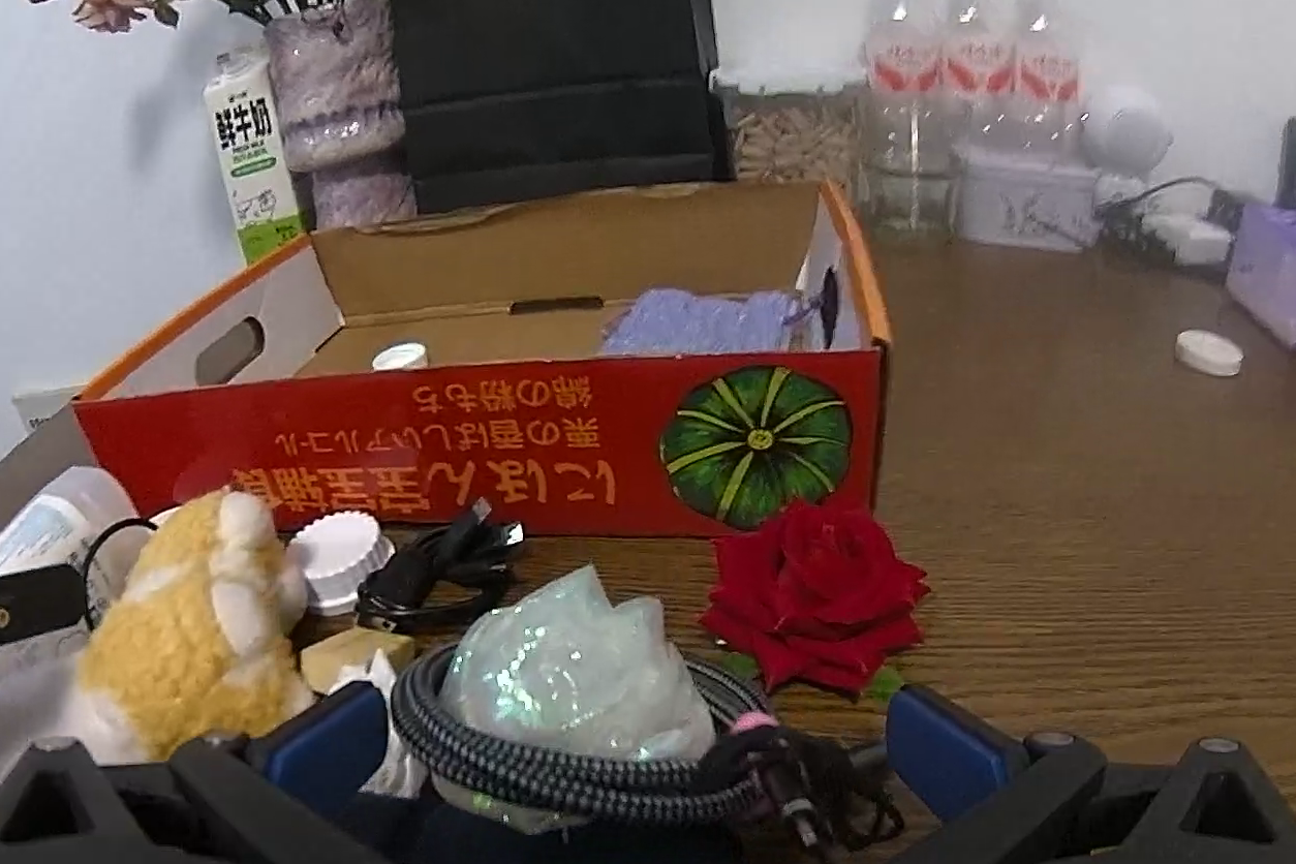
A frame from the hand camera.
> Give me the depth of the red rose. Use mm.
194
> checking depth order, the white cap at pixel 1204,350 or the yellow plush toy nearer the camera?
yellow plush toy
> would the red rose be more than 30 mm across
Write 1 for yes and 0 for no.
1
